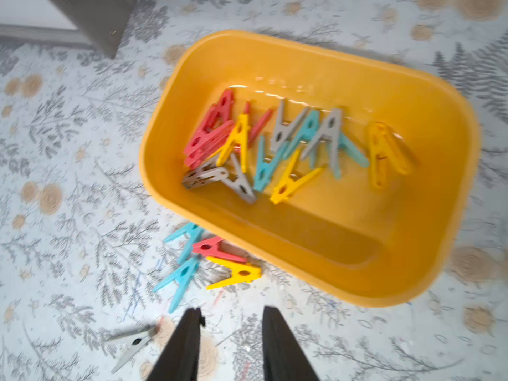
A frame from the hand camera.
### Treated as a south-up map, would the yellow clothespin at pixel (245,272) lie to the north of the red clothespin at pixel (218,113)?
yes

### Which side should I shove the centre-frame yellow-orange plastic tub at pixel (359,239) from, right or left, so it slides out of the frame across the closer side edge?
left

